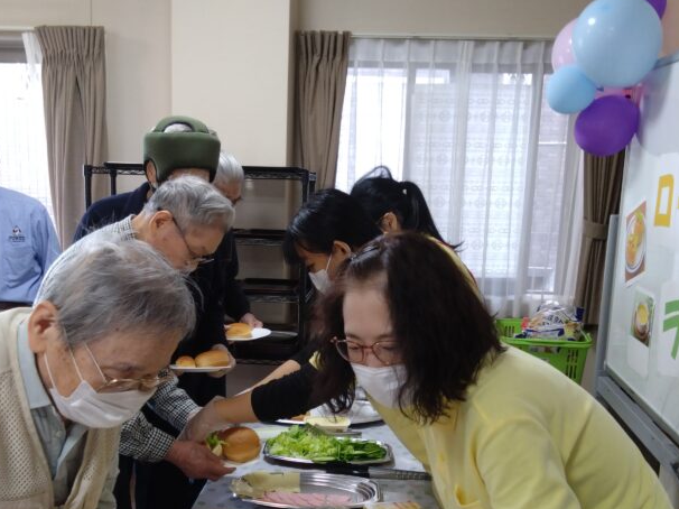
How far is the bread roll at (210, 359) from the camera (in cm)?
227.5
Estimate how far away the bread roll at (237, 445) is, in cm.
205.1
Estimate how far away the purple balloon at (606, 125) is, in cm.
301.0
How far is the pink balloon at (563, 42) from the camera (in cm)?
339.5
